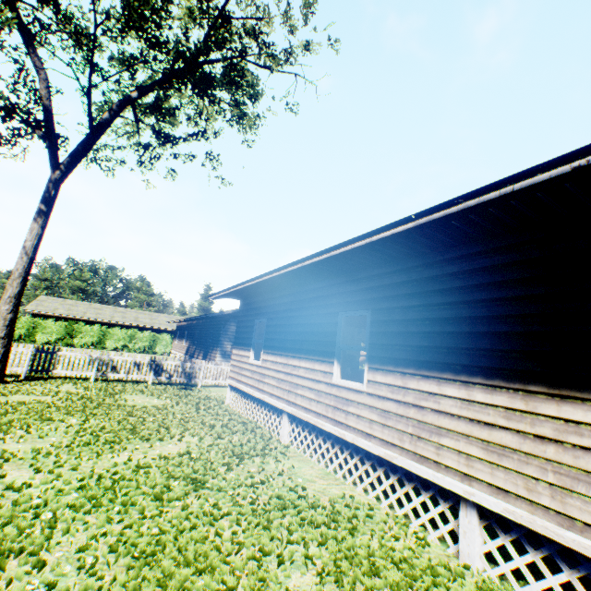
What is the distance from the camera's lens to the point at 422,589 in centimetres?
322

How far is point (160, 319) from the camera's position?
4388 centimetres

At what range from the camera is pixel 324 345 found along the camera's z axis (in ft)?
23.6

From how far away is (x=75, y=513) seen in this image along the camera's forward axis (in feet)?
12.6

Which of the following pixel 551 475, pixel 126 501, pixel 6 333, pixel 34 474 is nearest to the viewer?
pixel 551 475

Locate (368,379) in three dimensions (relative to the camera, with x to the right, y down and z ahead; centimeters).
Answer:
(143, 163, 575)

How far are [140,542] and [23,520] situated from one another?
1.53m

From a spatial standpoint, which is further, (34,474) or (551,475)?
(34,474)

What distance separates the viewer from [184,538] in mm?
3619

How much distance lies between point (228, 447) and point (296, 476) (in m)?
2.03

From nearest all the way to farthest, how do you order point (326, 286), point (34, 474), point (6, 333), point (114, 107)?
point (34, 474) < point (326, 286) < point (6, 333) < point (114, 107)

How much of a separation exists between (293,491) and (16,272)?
13.1m

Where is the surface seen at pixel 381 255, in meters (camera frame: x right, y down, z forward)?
(1.62, -0.75, 5.54)

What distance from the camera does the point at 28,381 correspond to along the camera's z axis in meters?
11.8

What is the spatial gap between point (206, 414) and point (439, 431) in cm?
822

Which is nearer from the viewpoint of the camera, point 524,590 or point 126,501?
point 524,590

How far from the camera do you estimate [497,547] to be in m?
4.27

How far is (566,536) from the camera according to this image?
9.68 ft

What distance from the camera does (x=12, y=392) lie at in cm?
973

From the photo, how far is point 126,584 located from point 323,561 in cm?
212

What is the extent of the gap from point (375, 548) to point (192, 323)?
28345 millimetres

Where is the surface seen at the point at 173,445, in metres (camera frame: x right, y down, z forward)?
(-2.85, 3.49, 6.88)

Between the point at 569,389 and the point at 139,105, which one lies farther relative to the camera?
the point at 139,105
